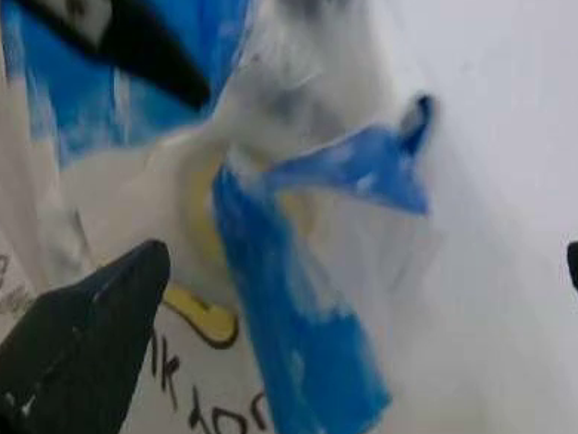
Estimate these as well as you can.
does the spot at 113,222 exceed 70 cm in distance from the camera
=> Nope
